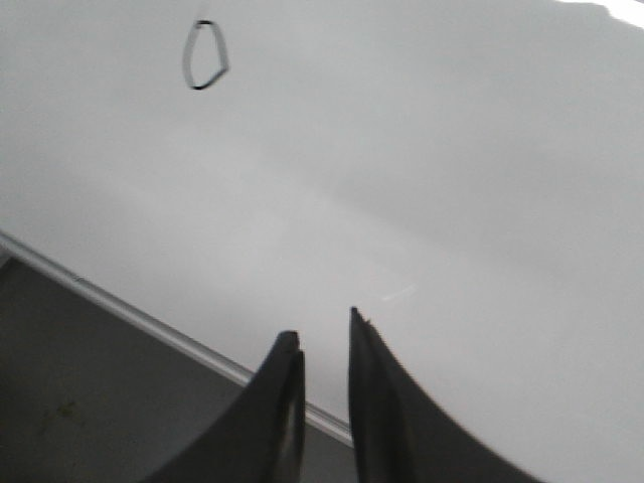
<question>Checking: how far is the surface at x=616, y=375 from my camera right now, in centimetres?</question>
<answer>Roughly 28 cm</answer>
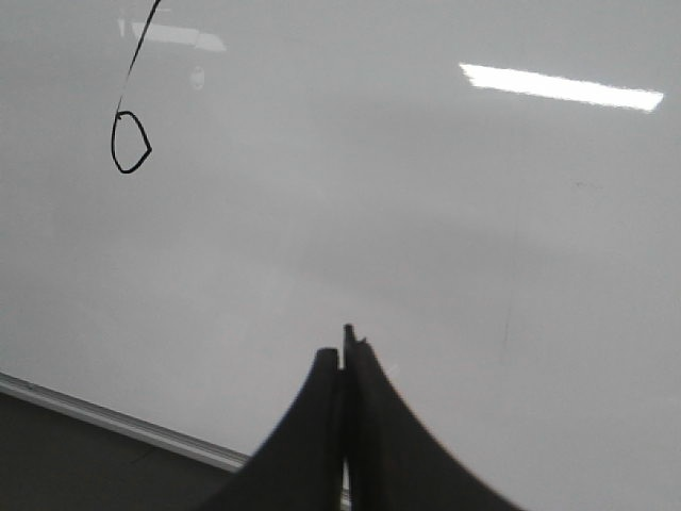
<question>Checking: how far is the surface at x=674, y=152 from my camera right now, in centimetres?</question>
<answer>Roughly 27 cm</answer>
